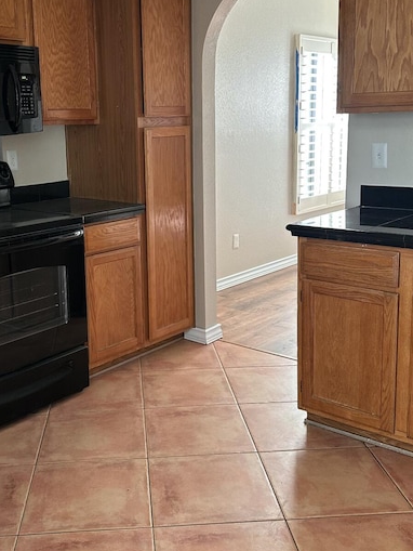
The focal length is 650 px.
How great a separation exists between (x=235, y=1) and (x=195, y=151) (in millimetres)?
869

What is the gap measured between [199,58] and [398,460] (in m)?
2.33

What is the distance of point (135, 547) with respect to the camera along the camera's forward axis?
218 centimetres

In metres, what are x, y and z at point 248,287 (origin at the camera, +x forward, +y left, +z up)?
(5.38, -0.33, -0.09)

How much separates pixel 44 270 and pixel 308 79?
148 inches

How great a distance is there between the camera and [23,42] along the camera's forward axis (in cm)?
314

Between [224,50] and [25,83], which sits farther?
[224,50]

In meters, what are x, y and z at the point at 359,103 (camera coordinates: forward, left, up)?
(2.79, -0.65, 0.73)

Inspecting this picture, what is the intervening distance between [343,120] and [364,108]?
374 cm

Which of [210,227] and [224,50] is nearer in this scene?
[210,227]

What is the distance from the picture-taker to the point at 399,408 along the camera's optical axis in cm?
271

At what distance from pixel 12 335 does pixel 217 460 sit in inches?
42.3

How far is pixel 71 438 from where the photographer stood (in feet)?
9.45

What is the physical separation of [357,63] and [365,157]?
1.77 ft

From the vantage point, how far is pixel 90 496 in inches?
96.6

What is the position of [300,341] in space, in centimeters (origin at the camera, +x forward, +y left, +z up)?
(295, -41, -29)

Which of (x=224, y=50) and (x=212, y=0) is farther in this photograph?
(x=224, y=50)

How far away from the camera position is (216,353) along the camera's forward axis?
3894 millimetres

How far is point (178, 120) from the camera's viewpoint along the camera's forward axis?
3.71 metres

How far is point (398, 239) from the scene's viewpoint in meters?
2.55

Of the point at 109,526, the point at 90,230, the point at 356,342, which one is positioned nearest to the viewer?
the point at 109,526

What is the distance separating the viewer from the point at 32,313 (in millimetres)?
3046

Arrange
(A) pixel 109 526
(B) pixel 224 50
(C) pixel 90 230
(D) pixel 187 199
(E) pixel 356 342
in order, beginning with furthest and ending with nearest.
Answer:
(B) pixel 224 50
(D) pixel 187 199
(C) pixel 90 230
(E) pixel 356 342
(A) pixel 109 526
